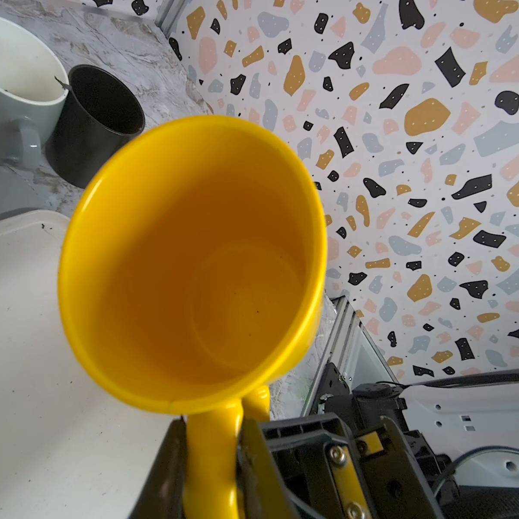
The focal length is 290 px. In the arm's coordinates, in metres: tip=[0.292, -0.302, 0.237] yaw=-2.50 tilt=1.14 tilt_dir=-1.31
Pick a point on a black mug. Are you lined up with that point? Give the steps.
Black mug: at (107, 107)
Going straight down, the gripper lands at: (216, 441)
Error right in the picture ≈ -0.041 m
Error up in the picture ≈ 0.329 m
Picture right, in the arm's axes = (cos(yaw), sin(yaw)) = (cos(-2.50), sin(-2.50)) = (-0.801, -0.598)
Picture up, in the arm's axes = (-sin(yaw), cos(yaw)) = (0.598, -0.801)
Move = error right × picture right + error up × picture up = -0.041 × (-0.801, -0.598) + 0.329 × (0.598, -0.801) = (0.230, -0.239) m
Target = tip + move = (0.292, -0.302) + (0.230, -0.239) = (0.522, -0.541) m
Distance to move = √(0.230² + (-0.239)²) = 0.332 m
Lined up (within 0.02 m)? 0.332 ≥ 0.02, so no
